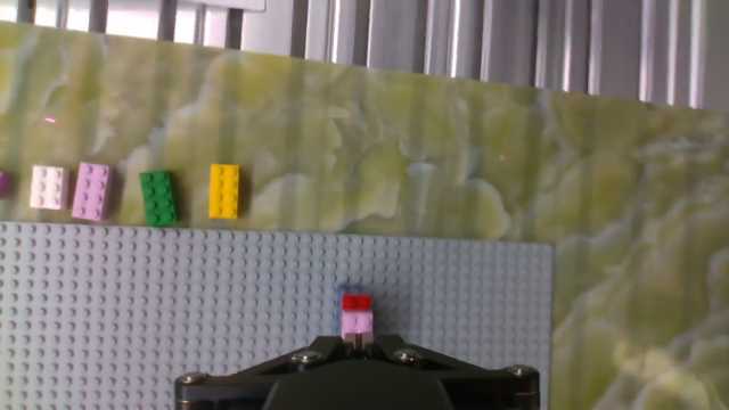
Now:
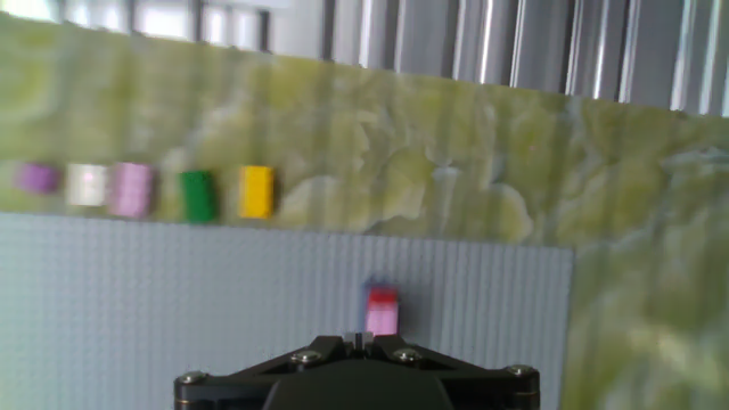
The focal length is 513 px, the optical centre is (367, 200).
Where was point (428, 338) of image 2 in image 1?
hidden
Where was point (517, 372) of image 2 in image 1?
on the gripper
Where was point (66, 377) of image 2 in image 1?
out of view
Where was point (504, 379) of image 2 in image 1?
on the gripper
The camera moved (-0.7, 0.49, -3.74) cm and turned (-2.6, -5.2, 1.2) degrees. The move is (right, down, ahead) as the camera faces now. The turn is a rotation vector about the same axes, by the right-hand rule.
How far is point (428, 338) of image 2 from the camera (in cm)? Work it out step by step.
Match in image 1: hidden, so can't triangulate
Depth: about 36.7 cm
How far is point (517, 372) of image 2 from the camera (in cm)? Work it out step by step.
Match in image 1: it moves with the camera, so can't triangulate
Depth: about 12.5 cm
